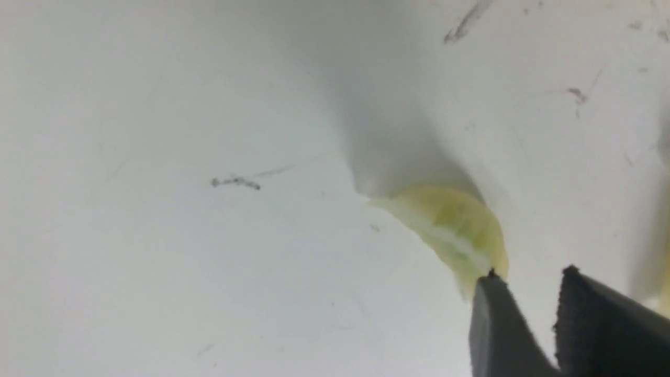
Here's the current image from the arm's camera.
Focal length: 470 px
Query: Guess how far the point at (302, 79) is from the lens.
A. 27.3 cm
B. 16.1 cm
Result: B. 16.1 cm
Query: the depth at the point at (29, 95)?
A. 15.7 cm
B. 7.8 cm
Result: A. 15.7 cm
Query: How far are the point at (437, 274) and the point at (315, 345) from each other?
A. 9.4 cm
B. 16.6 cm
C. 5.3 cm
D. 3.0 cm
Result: C. 5.3 cm
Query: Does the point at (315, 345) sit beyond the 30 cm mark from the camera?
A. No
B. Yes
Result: A. No
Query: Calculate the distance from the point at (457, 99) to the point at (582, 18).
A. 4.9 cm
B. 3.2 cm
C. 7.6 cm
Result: A. 4.9 cm
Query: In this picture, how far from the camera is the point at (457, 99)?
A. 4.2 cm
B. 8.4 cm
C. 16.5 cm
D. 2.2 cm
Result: C. 16.5 cm
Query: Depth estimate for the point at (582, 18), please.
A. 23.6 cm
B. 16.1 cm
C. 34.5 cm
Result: B. 16.1 cm
